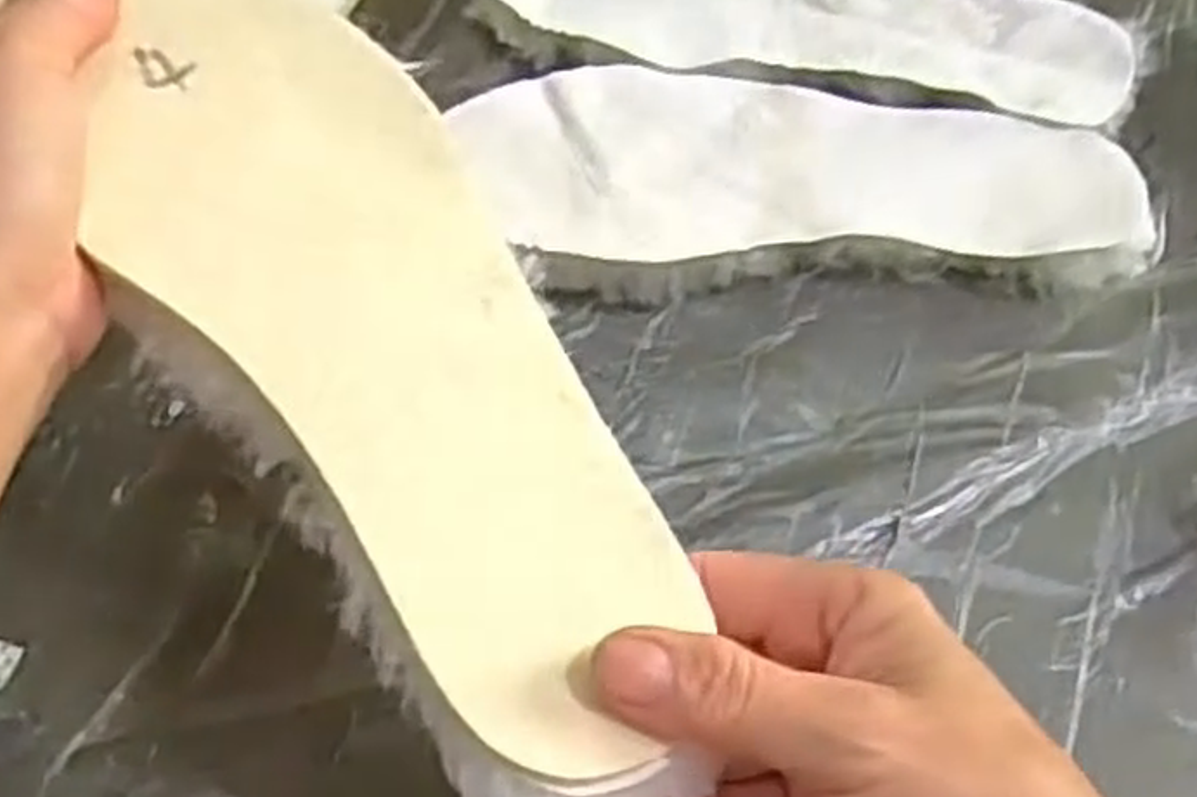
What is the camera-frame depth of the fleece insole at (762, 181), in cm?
46.5
